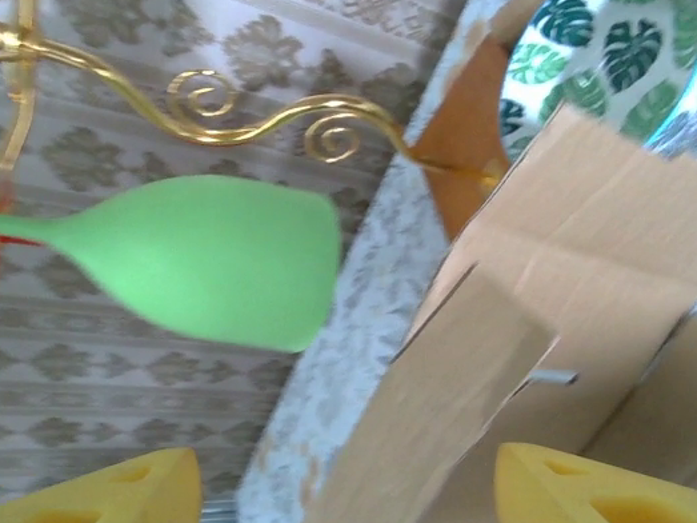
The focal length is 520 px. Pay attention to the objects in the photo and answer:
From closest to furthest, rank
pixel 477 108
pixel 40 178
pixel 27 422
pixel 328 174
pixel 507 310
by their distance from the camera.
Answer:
pixel 507 310 → pixel 477 108 → pixel 40 178 → pixel 328 174 → pixel 27 422

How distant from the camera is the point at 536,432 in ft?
0.807

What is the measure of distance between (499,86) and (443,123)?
0.223ft

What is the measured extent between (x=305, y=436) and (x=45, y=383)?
0.334 m

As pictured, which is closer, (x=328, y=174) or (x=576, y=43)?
(x=576, y=43)

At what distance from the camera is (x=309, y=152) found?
1.753 feet

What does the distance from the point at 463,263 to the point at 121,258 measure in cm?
13.7

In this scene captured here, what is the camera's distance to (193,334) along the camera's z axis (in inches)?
9.41

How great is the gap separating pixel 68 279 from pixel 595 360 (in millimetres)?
526

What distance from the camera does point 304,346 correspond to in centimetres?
24.9

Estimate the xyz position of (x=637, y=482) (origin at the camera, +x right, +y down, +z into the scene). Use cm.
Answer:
(4.1, 3.1, 7.3)

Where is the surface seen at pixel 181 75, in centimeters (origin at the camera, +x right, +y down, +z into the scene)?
(-14.5, -16.2, 45.2)

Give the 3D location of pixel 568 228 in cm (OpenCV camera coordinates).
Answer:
(8.1, -1.2, 19.2)

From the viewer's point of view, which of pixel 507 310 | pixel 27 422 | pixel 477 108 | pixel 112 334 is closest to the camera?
pixel 507 310

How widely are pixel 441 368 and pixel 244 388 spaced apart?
0.611 meters

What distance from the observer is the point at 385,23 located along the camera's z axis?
0.482 meters

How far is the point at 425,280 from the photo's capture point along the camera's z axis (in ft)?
1.536

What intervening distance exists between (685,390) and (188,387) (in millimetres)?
615

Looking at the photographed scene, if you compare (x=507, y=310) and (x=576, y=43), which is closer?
(x=507, y=310)

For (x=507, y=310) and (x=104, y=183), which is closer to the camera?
(x=507, y=310)

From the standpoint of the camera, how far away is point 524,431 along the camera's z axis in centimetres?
24.0

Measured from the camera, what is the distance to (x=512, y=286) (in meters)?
0.197

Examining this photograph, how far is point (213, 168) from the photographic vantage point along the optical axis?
525mm
